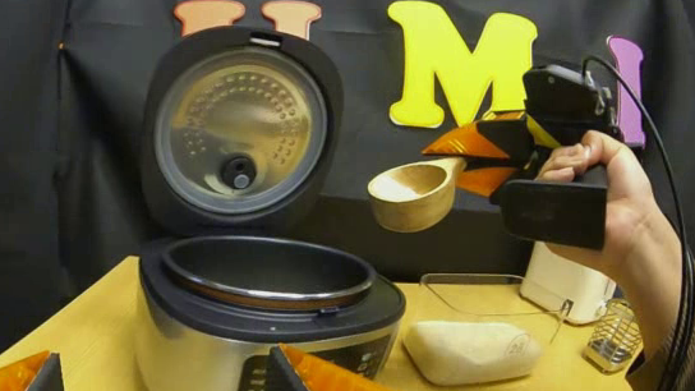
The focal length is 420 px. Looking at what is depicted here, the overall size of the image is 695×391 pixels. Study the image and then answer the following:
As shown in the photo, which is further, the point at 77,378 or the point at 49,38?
the point at 49,38

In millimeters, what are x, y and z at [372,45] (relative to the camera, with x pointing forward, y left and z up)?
(729, -68, 314)

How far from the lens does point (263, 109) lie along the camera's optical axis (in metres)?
0.392

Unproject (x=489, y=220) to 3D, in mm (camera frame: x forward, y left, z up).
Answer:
(771, -290, -54)

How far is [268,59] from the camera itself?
36.0cm

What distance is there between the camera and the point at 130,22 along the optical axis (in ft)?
2.246

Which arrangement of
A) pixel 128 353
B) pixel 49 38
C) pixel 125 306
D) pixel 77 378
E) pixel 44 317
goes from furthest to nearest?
1. pixel 44 317
2. pixel 49 38
3. pixel 125 306
4. pixel 128 353
5. pixel 77 378

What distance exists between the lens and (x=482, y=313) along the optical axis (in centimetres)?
63.9

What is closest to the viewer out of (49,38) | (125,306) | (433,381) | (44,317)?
(433,381)

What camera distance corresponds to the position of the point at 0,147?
0.548 m

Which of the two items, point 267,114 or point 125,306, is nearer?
point 267,114

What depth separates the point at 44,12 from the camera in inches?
23.22

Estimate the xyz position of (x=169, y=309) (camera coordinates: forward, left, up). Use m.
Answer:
(0.223, 0.105, -0.082)

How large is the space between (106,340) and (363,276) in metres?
0.283

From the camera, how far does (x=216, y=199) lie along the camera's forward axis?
0.398 m

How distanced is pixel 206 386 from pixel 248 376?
2.9cm

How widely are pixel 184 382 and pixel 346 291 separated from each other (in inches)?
5.16

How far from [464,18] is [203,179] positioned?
2.079 ft

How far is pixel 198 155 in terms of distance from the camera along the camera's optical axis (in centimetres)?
37.3

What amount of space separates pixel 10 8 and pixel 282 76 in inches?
25.92

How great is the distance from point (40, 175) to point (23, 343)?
520 mm

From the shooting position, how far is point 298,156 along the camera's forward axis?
1.434 feet

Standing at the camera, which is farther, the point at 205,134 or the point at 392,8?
the point at 392,8
